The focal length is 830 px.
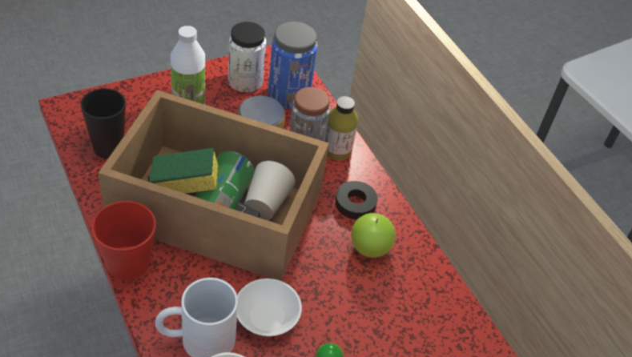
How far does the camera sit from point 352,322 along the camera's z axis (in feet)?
4.086

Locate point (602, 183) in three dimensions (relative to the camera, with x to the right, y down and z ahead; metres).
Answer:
(0.884, 0.016, 2.541)

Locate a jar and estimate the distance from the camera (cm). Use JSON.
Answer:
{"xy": [247, 57], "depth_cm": 148.4}

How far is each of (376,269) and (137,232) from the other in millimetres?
378

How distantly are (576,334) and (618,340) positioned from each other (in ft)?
0.334

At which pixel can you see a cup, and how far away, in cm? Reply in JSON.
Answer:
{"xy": [123, 233], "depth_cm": 127.0}

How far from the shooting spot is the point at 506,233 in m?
1.481

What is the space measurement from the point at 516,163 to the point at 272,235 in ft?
1.505

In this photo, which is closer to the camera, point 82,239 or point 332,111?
point 332,111

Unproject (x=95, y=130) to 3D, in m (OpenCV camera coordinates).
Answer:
(-0.361, -0.078, 1.351)

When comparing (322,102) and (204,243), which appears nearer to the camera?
(204,243)

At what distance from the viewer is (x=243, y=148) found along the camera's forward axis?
137.6 cm

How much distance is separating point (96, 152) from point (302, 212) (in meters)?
0.390

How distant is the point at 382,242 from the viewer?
50.67 inches

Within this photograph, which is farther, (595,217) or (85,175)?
(85,175)

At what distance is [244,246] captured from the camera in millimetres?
1245

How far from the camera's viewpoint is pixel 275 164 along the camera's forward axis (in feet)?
4.408

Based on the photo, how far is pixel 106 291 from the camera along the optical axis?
6.890 ft

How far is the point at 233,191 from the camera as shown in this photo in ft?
4.252
